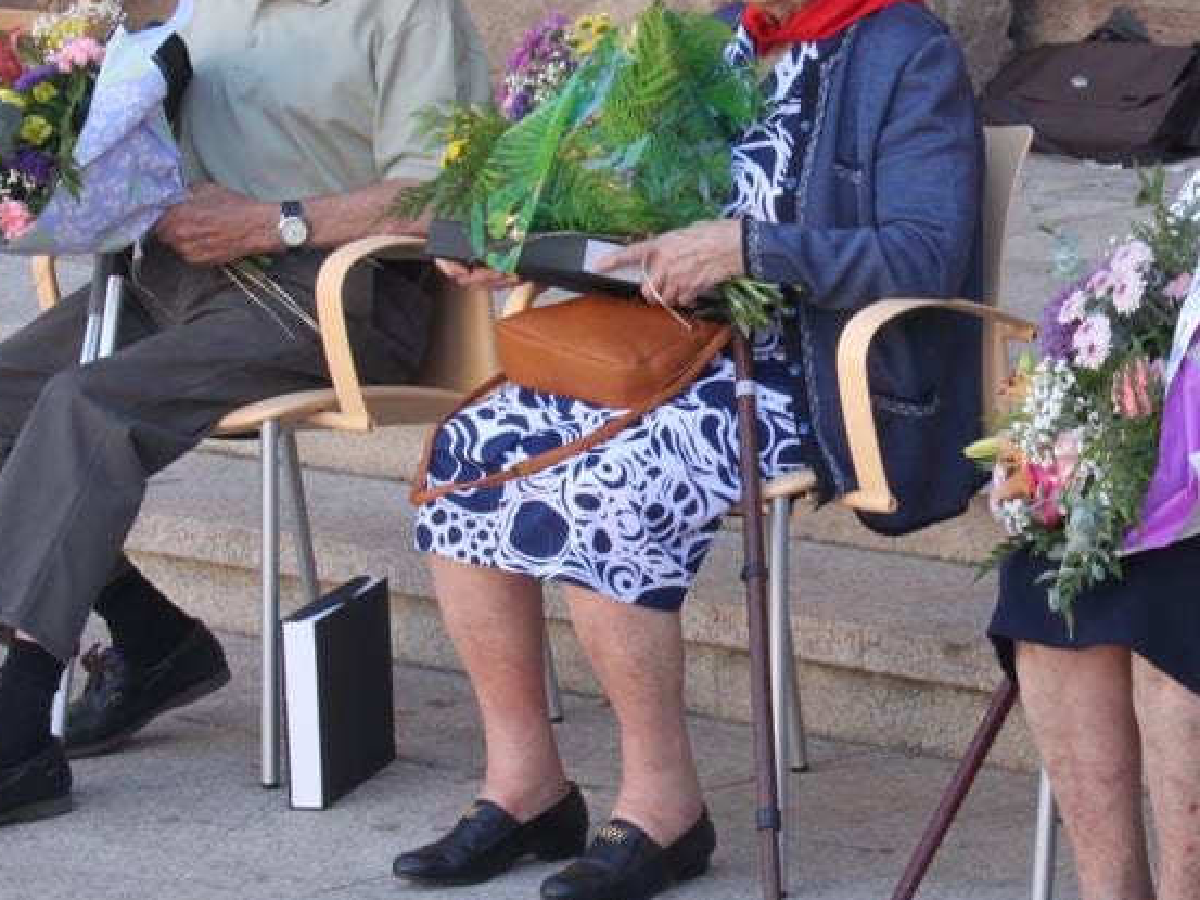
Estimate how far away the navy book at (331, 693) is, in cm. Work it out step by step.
Opposite edges: (334, 587), (340, 801)
Actual size ~ 29.8 cm
Size in pixels = sqrt((340 - 334)**2 + (801 - 587)**2) = 214 px
Focal length ~ 4050 px
Depth = focal length * actual size / size in pixels = 4050 * 29.8 / 214 = 564.0 cm
